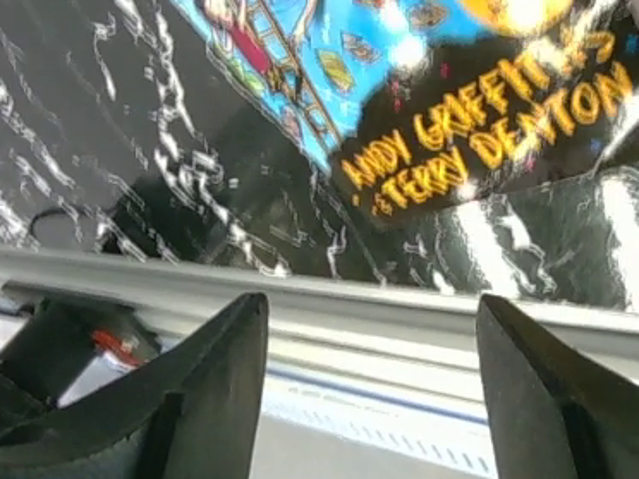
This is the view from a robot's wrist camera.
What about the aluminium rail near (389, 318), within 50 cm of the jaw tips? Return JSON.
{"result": true}
